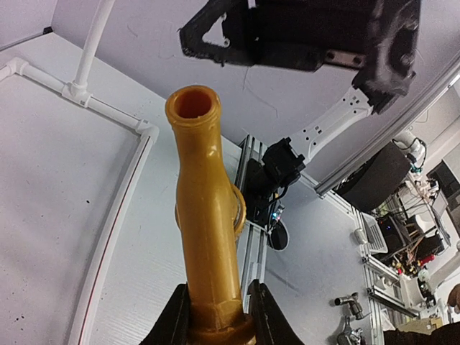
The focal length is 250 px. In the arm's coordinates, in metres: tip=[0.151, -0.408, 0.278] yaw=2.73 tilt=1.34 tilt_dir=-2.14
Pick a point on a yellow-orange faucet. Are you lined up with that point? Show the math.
Yellow-orange faucet: pixel (210, 204)
Going straight down, the gripper lands at: (112, 338)
Gap right in the image ≈ -0.024 m, ignoring height (the point only appears right of the landing spot because of the viewpoint)
Gap up in the image ≈ 0.018 m
Image right, in the arm's axes = (cos(yaw), sin(yaw)) = (cos(2.73), sin(2.73)) = (-0.916, 0.400)
Image up, in the arm's axes = (-sin(yaw), cos(yaw)) = (-0.400, -0.916)
Move = gap right · image right + gap up · image up = -0.024 · (-0.916, 0.400) + 0.018 · (-0.400, -0.916) = (0.015, -0.026) m
Target = tip + move = (0.151, -0.408) + (0.015, -0.026) = (0.166, -0.434) m
Distance to move = √(0.015² + (-0.026)²) = 0.030 m
Lined up (within 0.02 m)? 0.030 ≥ 0.02, so no
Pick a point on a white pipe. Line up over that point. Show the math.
White pipe: pixel (87, 308)
Going straight down, the gripper lands at: (112, 338)
Gap right in the image ≈ -0.042 m
Gap up in the image ≈ 0.031 m
Image right, in the arm's axes = (cos(yaw), sin(yaw)) = (cos(2.73), sin(2.73)) = (-0.916, 0.400)
Image up, in the arm's axes = (-sin(yaw), cos(yaw)) = (-0.400, -0.916)
Move = gap right · image right + gap up · image up = -0.042 · (-0.916, 0.400) + 0.031 · (-0.400, -0.916) = (0.026, -0.045) m
Target = tip + move = (0.151, -0.408) + (0.026, -0.045) = (0.177, -0.453) m
Distance to move = √(0.026² + (-0.045)²) = 0.052 m
Lined up to begin with (within 0.02 m)? 0.052 ≥ 0.02, so no
